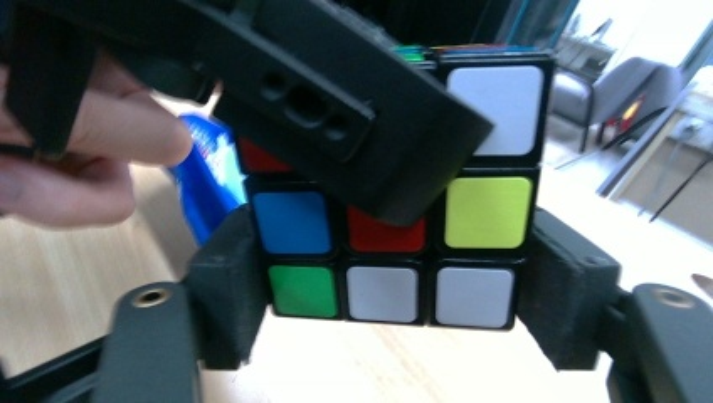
- Depth of the cube at pixel 471,244 from the viewer (centimetres)?
- The camera is 7.7 cm from the cube at pixel 471,244.
- Say which is more distant from the camera: the spot at 555,277 or the spot at 661,274.
- I think the spot at 661,274.
- how far apart the cube at pixel 471,244 and the spot at 555,277
(Unit: centimetres)
- My estimate is 1.7 cm.
- In terms of distance to the camera, which is greater: the spot at 234,287 or the spot at 690,257?
- The spot at 690,257 sits farther back.
- Looking at this photo, is the spot at 663,79 or the spot at 617,180 farther from where the picture was taken?
- The spot at 663,79, I'd say.
- What is the depth value of the spot at 690,225 (centimetres)?
- 123.6 cm.
